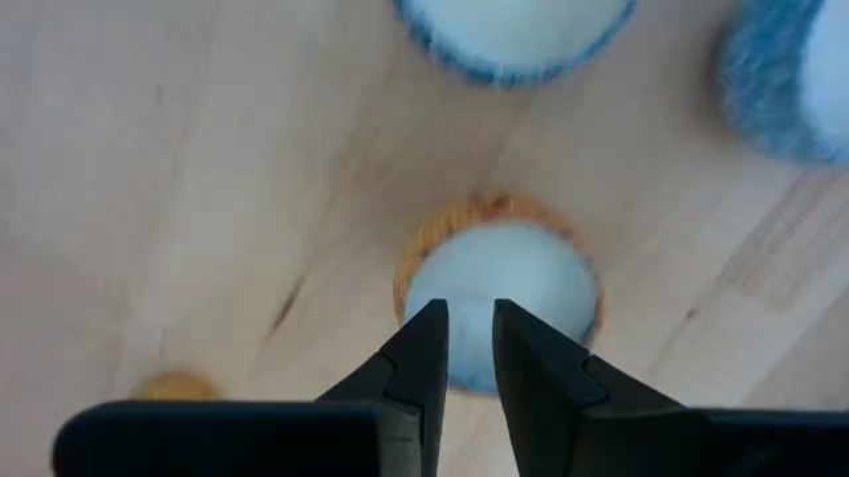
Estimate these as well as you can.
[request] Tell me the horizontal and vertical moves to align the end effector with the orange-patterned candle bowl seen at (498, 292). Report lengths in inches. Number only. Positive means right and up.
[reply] [0.3, 0.1]
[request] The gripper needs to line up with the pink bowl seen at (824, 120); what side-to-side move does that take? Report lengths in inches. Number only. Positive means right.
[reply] No pink bowl in view.
